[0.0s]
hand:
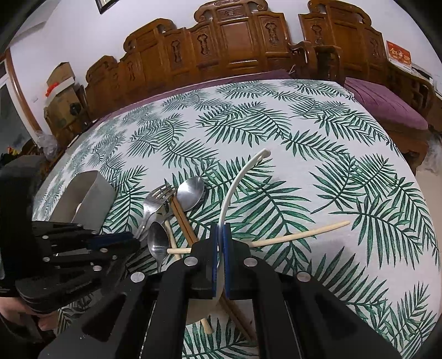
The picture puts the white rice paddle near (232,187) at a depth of 156 millimeters.
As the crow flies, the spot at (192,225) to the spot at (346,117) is 352 millimeters.
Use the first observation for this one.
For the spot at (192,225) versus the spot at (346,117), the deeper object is the spot at (346,117).
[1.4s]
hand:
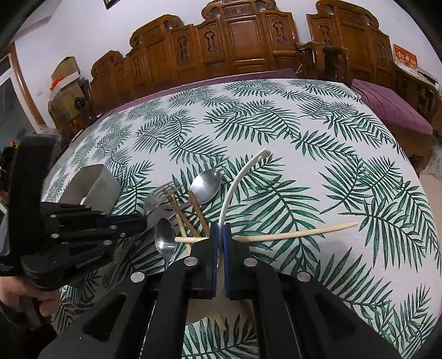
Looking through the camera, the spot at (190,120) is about 371 millimeters away.
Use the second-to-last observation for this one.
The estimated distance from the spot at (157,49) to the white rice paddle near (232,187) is 1453 millimeters.
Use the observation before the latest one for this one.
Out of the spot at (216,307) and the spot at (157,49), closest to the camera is the spot at (216,307).
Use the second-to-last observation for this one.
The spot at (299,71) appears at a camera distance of 641 millimeters.
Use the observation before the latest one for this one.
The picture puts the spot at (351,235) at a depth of 131 millimeters.
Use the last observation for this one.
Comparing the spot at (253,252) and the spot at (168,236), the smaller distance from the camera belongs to the spot at (253,252).
